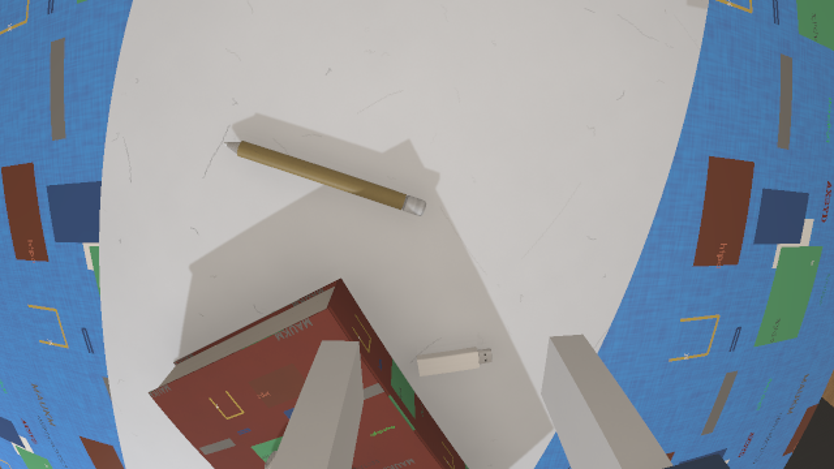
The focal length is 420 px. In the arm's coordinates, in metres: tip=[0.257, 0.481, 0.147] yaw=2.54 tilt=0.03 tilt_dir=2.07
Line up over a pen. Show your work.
Pen: at (329, 177)
Spot straight below the gripper: (438, 285)
Offset right in the image: about -0.048 m
Offset up in the image: about 0.054 m
Image right, in the arm's axes = (cos(yaw), sin(yaw)) = (cos(2.54), sin(2.54)) = (-0.824, 0.566)
Image up, in the arm's axes = (-sin(yaw), cos(yaw)) = (-0.566, -0.824)
Move = offset right * image right + offset up * image up = -0.048 * (-0.824, 0.566) + 0.054 * (-0.566, -0.824) = (0.009, -0.072) m
New position = tip + move = (0.257, 0.481) + (0.009, -0.072) = (0.266, 0.409) m
Length of the move = sqrt(0.009^2 + (-0.072)^2) = 0.073 m
Lined up before the move (within 0.02 m)? 0.073 >= 0.02, so no
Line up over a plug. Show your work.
Plug: at (452, 361)
Spot straight below the gripper: (438, 285)
Offset right in the image: about 0.007 m
Offset up in the image: about -0.040 m
Image right, in the arm's axes = (cos(yaw), sin(yaw)) = (cos(2.54), sin(2.54)) = (-0.824, 0.566)
Image up, in the arm's axes = (-sin(yaw), cos(yaw)) = (-0.566, -0.824)
Move = offset right * image right + offset up * image up = 0.007 * (-0.824, 0.566) + (-0.040) * (-0.566, -0.824) = (0.017, 0.037) m
New position = tip + move = (0.257, 0.481) + (0.017, 0.037) = (0.274, 0.518) m
Length of the move = sqrt(0.017^2 + 0.037^2) = 0.041 m
Lined up before the move (within 0.02 m)? 0.041 >= 0.02, so no
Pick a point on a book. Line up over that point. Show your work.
Book: at (271, 377)
Spot straight below the gripper: (438, 285)
Offset right in the image: about -0.078 m
Offset up in the image: about -0.032 m
Image right, in the arm's axes = (cos(yaw), sin(yaw)) = (cos(2.54), sin(2.54)) = (-0.824, 0.566)
Image up, in the arm's axes = (-sin(yaw), cos(yaw)) = (-0.566, -0.824)
Move = offset right * image right + offset up * image up = -0.078 * (-0.824, 0.566) + (-0.032) * (-0.566, -0.824) = (0.082, -0.018) m
New position = tip + move = (0.257, 0.481) + (0.082, -0.018) = (0.339, 0.463) m
Length of the move = sqrt(0.082^2 + (-0.018)^2) = 0.084 m
Lined up before the move (within 0.02 m)? 0.084 >= 0.02, so no
